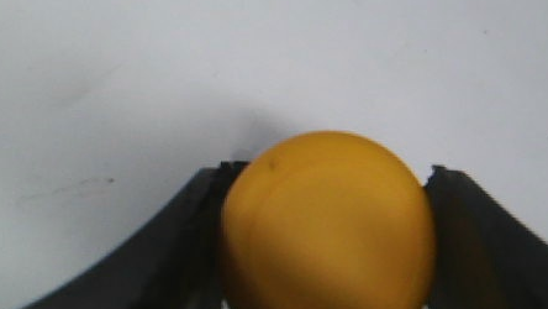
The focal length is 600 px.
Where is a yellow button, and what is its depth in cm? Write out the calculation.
Position in the image: (330, 234)
Edge pixels: (221, 249), (435, 249)
Apparent span = 435 - 221 = 214 px
Actual span ≈ 3.8 cm
Distance from the camera = focal length · actual span / apparent span = 600 · 3.8 / 214 = 10.7 cm
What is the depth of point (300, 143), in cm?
11.2
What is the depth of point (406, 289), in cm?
10.6
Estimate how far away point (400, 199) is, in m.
0.109
